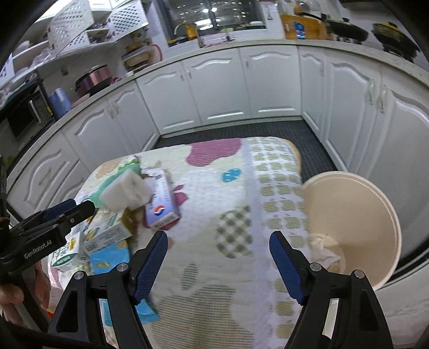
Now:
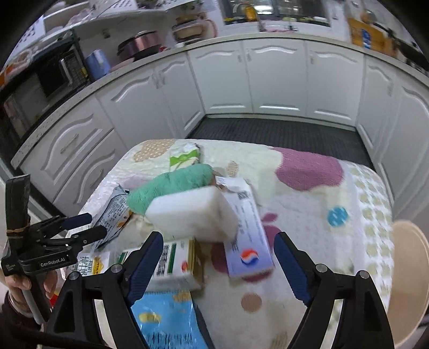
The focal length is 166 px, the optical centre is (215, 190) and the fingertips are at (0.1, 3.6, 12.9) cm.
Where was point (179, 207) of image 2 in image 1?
[113, 185]
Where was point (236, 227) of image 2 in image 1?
[151, 194]
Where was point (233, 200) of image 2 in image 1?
[151, 181]
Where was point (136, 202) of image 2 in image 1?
[95, 198]
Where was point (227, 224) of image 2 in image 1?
[140, 190]
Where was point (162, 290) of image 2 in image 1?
[110, 244]
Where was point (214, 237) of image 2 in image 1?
[137, 203]
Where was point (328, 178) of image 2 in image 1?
[226, 152]
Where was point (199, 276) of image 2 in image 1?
[131, 229]
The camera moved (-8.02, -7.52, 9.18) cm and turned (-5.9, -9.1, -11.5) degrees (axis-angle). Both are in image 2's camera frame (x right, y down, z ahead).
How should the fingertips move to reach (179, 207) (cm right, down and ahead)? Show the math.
In image 1: (113, 185)
Lens distortion: too large to triangulate
Depth: about 14.7 cm
Right of the camera = (x - centre x) * depth / focal length = (179 - 215) * 14.7 / 166 = -3.2 cm
Down from the camera = (y - centre y) * depth / focal length = (207 - 190) * 14.7 / 166 = 1.5 cm
Offset = (right, down, depth) - fingertips = (-3.2, 1.5, 14.7) - (0.1, 3.6, 12.9) = (-3.3, -2.1, 1.8) cm
Between the fingers? no
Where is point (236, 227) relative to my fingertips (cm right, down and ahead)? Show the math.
In image 1: (151, 194)
Lens distortion: small
Without the rotation = (151, 194) rotated by (5.9, 9.1, 11.5) degrees = (181, 167)
Shift in y = 167 - 227 = -60 px
Pixels from centre = 167 - 190 = -23 px
Depth = (focal length * move down - pixels from centre * move ahead) / shift = (166 * (-7.52) - (-23) * 9.18) / (-60) = (-1248.32 - (-211.14)) / (-60) = -1037.18 / (-60) = 17.3 cm
Right of the camera = (x - centre x) * depth / focal length = (236 - 215) * 17.3 / 166 = 2.2 cm
Down from the camera = (y - centre y) * depth / focal length = (227 - 190) * 17.3 / 166 = 3.9 cm
Offset = (right, down, depth) - fingertips = (2.2, 3.9, 17.3) - (0.1, 3.6, 12.9) = (2.1, 0.3, 4.4) cm
Between the fingers? no
